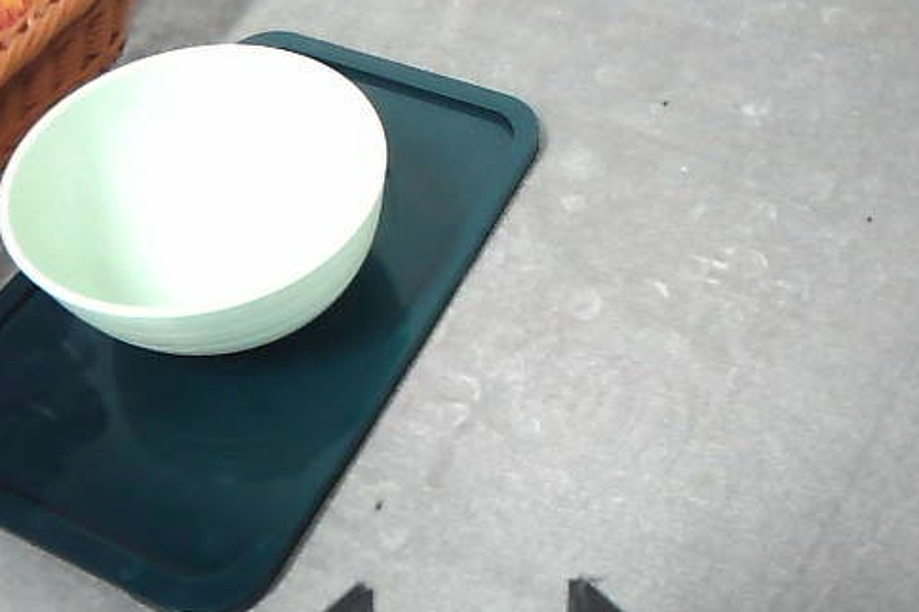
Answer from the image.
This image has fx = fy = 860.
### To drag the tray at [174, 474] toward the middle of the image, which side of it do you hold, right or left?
right

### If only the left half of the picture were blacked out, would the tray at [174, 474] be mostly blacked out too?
yes

